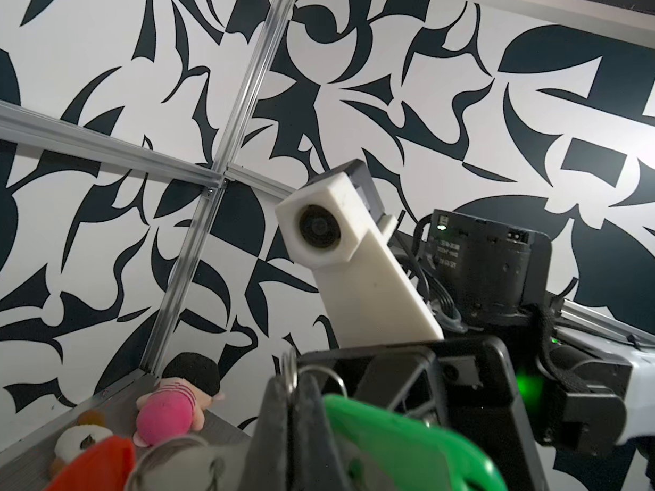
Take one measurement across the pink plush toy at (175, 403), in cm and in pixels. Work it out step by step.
Actual span ≈ 10.3 cm
Edge pixels: (156, 387), (202, 427)
Apparent span = √((202 - 156)² + (427 - 387)²) = 61 px
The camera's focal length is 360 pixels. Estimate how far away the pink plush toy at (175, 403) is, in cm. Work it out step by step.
Depth = focal length × actual span / apparent span = 360 × 10.3 / 61 = 60.8 cm
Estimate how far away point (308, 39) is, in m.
0.81
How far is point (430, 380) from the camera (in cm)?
12.8
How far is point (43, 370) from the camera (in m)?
0.53
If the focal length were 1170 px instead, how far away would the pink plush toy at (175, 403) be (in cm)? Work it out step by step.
Depth = focal length × actual span / apparent span = 1170 × 10.3 / 61 = 197.6 cm
